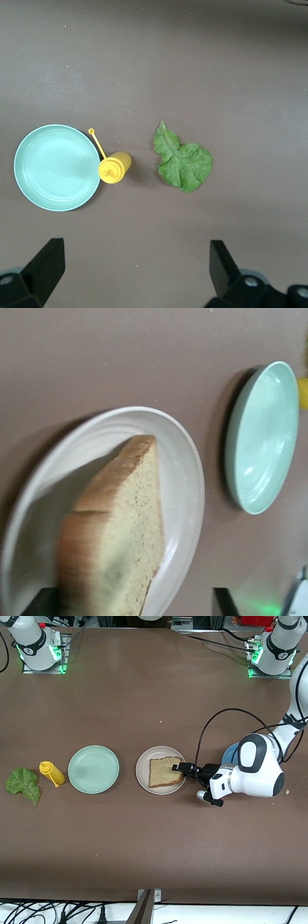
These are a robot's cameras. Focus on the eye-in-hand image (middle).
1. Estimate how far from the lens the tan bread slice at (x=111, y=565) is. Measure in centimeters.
18.3 centimeters
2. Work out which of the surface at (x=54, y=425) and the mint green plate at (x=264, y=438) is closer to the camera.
The surface at (x=54, y=425)
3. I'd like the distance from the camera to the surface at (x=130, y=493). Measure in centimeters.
21.6 centimeters
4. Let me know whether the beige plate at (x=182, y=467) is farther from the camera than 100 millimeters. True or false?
True
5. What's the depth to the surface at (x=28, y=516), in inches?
7.8 inches
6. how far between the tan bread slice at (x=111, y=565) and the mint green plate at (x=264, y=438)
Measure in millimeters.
354 millimeters
